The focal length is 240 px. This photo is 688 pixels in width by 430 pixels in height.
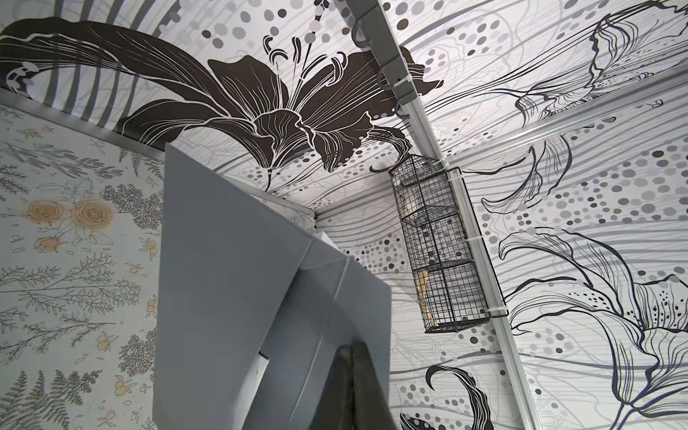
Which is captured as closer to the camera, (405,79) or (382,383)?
(382,383)

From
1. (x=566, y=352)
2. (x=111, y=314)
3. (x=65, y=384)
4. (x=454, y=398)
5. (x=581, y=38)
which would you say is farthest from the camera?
(x=454, y=398)

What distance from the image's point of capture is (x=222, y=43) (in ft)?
1.020

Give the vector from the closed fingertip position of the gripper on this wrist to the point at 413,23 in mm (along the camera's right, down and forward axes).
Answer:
(86, -289, 223)

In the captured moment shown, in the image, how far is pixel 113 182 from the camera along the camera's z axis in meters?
0.363

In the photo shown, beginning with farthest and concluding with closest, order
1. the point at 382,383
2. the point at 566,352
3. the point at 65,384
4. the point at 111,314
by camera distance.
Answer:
the point at 566,352 → the point at 111,314 → the point at 65,384 → the point at 382,383

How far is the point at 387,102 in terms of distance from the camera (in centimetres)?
44.6

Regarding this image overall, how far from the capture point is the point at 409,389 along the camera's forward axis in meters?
0.617

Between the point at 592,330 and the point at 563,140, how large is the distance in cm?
38.5

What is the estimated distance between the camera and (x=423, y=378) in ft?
1.982

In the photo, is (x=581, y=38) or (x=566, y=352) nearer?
(x=581, y=38)

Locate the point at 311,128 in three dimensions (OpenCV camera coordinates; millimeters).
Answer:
(-73, -163, 482)

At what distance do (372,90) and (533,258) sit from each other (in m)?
0.489

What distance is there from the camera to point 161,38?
0.295m

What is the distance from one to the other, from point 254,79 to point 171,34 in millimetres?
103

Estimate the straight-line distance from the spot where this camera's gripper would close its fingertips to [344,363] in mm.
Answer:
17

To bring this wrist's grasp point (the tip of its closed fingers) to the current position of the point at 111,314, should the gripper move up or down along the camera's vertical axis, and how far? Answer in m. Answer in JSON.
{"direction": "down", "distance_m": 0.072}

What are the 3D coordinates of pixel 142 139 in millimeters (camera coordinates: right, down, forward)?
(-363, -127, 425)

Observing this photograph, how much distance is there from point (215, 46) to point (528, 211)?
67.3 cm

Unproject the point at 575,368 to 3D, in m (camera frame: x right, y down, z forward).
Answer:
(0.444, 0.279, 0.472)

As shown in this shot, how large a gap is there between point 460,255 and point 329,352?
1.897 feet

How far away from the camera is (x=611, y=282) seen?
472 mm

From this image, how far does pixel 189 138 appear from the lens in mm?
445

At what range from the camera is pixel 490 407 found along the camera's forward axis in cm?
52.5

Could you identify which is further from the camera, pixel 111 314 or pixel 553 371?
pixel 553 371

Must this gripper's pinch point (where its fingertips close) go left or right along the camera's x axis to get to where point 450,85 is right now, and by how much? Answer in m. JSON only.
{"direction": "right", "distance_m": 0.180}

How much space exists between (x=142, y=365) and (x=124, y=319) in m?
0.065
